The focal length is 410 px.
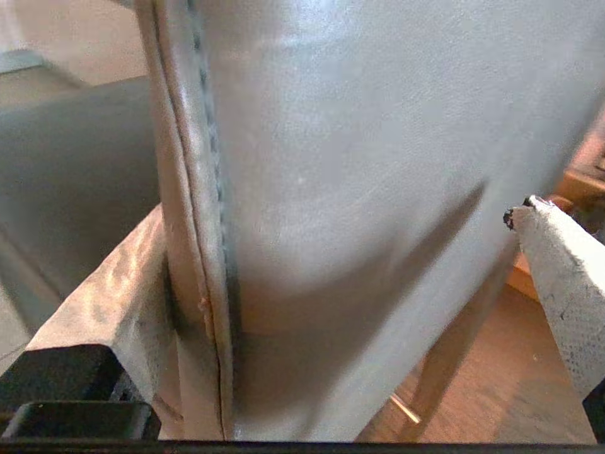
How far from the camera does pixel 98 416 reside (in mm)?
66

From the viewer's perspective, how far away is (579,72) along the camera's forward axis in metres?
0.206

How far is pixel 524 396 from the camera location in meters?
0.829

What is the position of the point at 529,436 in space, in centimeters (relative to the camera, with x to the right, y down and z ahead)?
(44.1, 40.5, 75.7)

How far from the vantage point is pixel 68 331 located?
0.269ft

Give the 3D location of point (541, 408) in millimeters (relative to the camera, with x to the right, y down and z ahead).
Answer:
(499, 378, 813)

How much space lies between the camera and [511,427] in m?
0.774

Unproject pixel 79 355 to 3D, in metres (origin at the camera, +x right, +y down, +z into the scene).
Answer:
(-0.041, 0.024, 0.077)

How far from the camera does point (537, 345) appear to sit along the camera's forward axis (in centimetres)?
93.7

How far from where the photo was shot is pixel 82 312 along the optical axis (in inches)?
3.36

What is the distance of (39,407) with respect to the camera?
0.068 m

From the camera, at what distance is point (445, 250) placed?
19.3cm
